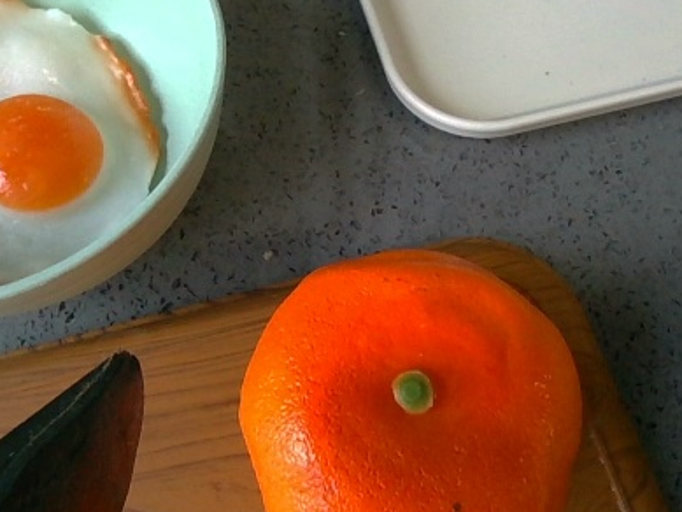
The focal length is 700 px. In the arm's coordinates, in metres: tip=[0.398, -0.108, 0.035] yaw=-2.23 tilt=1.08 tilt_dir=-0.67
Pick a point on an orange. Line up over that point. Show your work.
Orange: pixel (409, 414)
Where the gripper would land: (394, 438)
Offset right in the picture ≈ 0.003 m
Offset up in the picture ≈ 0.005 m
Picture right, in the arm's axes = (cos(yaw), sin(yaw)) = (cos(-2.23), sin(-2.23)) = (-0.612, -0.790)
Picture up, in the arm's axes = (-sin(yaw), cos(yaw)) = (0.790, -0.612)
Move = offset right × picture right + offset up × picture up = 0.003 × (-0.612, -0.790) + 0.005 × (0.790, -0.612) = (0.002, -0.005) m
Target = tip + move = (0.398, -0.108) + (0.002, -0.005) = (0.400, -0.113) m
Length of the move = √(0.002² + (-0.005)²) = 0.005 m
Lined up to begin with (within 0.02 m)? 0.005 < 0.02, so yes
